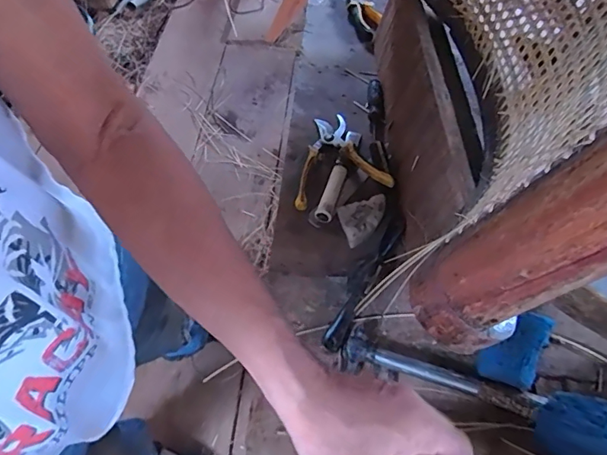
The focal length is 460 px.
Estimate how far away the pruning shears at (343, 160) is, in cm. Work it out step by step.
Opposite edges: (296, 210), (376, 166)
True span parallel to the image plane ≈ 13.9 cm
Span in the image = √((376 - 296)² + (210 - 166)²) = 91 px
Distance = focal length × true span / span in the image = 460 × 13.9 / 91 = 70.3 cm
